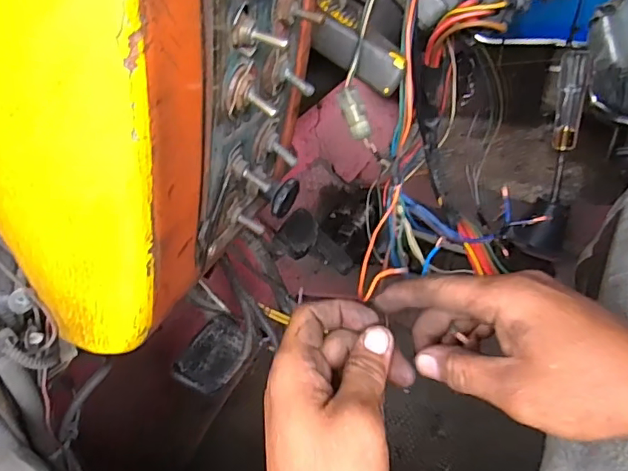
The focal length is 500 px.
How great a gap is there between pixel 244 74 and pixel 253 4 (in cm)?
3.2

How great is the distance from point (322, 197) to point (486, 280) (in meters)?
0.85

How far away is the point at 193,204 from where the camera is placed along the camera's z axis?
252 mm

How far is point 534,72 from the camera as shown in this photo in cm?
146.6

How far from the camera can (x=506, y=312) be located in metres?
0.27

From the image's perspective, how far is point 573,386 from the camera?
0.830ft

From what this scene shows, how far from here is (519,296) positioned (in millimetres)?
271

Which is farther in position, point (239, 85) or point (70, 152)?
point (239, 85)

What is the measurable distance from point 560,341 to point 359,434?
108 millimetres

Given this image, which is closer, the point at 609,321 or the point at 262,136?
the point at 609,321

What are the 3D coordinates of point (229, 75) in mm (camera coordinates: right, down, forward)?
(-40, -76, 230)

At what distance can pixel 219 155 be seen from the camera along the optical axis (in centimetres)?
25.2

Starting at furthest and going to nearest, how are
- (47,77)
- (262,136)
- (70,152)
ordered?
1. (262,136)
2. (70,152)
3. (47,77)

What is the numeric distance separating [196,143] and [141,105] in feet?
0.16

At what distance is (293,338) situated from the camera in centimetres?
30.3

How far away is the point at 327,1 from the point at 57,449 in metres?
0.38

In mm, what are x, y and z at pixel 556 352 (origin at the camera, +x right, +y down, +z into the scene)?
(117, 56, 257)

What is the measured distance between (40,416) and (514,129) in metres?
1.45

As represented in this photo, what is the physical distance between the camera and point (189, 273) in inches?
11.33

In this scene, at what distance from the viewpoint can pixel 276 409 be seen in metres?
0.28

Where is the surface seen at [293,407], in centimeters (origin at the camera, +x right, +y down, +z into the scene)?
(-1.2, 8.9, 27.2)

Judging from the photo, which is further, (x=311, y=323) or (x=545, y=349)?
(x=311, y=323)

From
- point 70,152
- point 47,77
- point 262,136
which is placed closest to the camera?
point 47,77
